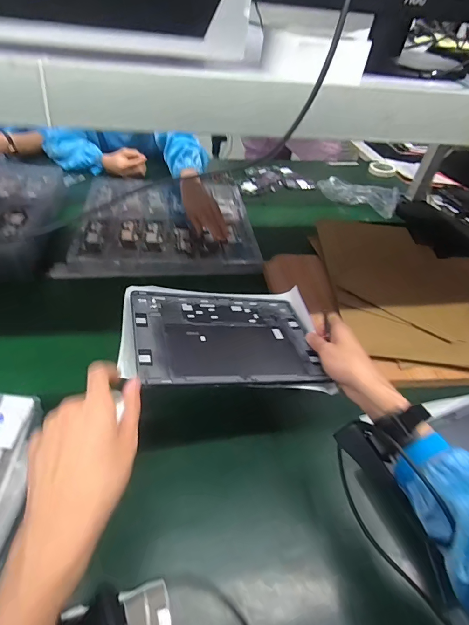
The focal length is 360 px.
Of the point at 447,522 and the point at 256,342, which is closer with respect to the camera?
the point at 447,522

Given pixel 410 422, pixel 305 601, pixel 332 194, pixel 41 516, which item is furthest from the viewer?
pixel 332 194

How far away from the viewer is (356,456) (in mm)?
434

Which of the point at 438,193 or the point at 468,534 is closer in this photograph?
the point at 468,534

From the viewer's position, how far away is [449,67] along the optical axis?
45.6 cm

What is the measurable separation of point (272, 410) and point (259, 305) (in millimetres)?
164

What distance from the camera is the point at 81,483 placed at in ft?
0.871

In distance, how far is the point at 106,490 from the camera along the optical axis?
27.4cm

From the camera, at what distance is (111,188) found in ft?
3.331

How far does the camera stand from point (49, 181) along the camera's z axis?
0.920 meters

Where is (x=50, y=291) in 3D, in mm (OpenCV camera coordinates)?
(-434, -55, 822)

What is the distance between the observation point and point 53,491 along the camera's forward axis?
25.8cm

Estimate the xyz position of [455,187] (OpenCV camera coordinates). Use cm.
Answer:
(75.3, -43.5, 122.0)

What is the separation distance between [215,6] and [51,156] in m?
1.147

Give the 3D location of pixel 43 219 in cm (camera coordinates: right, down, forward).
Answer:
(-45.7, -22.6, 81.4)

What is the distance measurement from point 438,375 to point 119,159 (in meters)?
1.033

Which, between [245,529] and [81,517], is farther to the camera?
[245,529]

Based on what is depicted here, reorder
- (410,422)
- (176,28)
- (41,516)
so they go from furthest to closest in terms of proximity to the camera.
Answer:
(410,422) → (176,28) → (41,516)

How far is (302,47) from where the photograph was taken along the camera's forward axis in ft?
1.006

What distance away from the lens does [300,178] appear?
4.112ft

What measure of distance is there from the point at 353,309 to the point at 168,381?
0.459 m

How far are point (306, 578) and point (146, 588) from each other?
18.3 centimetres

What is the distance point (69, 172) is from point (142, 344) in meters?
0.966
